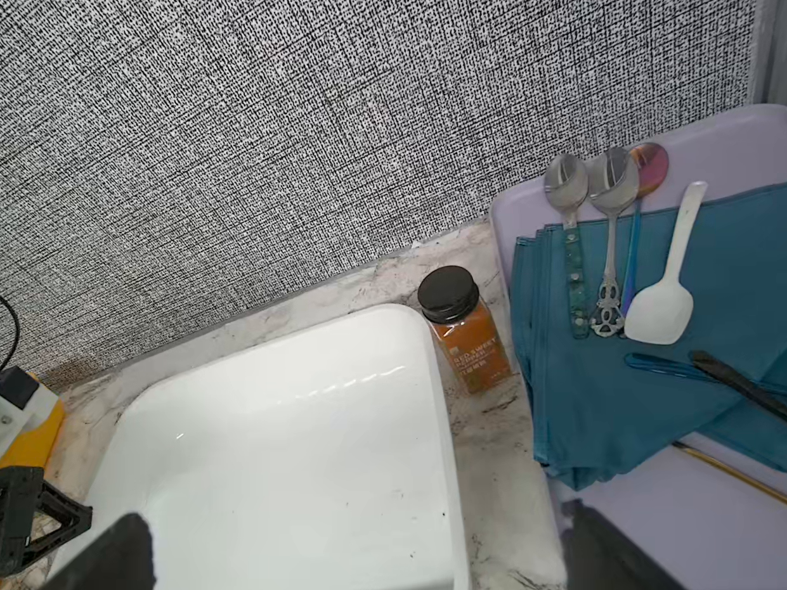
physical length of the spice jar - 4 inches
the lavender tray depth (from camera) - 16 inches
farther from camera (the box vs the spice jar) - The box
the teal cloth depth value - 12 inches
